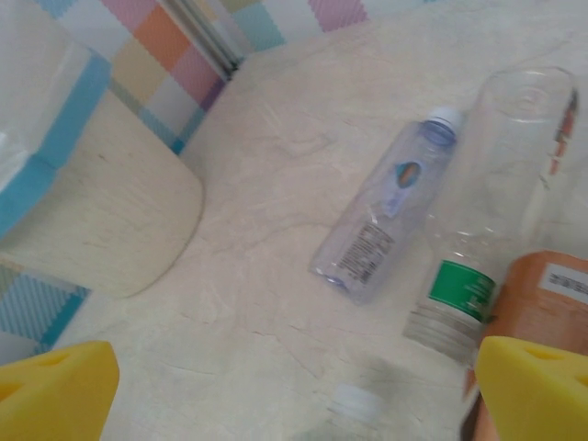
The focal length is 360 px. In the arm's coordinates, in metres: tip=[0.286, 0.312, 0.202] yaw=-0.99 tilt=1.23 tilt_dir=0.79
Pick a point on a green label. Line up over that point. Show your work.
Green label: at (460, 287)
Going straight down, the gripper lands: below the image
Offset right in the image ≈ 0.035 m
Offset up in the image ≈ 0.079 m
Image right, in the arm's axes = (cos(yaw), sin(yaw)) = (cos(-0.99), sin(-0.99)) = (0.549, -0.836)
Image up, in the arm's axes = (-sin(yaw), cos(yaw)) = (0.836, 0.549)
Move = offset right · image right + offset up · image up = 0.035 · (0.549, -0.836) + 0.079 · (0.836, 0.549) = (0.085, 0.014) m
Target = tip + move = (0.286, 0.312) + (0.085, 0.014) = (0.371, 0.326) m
Distance to move = √(0.085² + 0.014²) = 0.086 m
Lined up to begin with (within 0.02 m)? 0.086 ≥ 0.02, so no
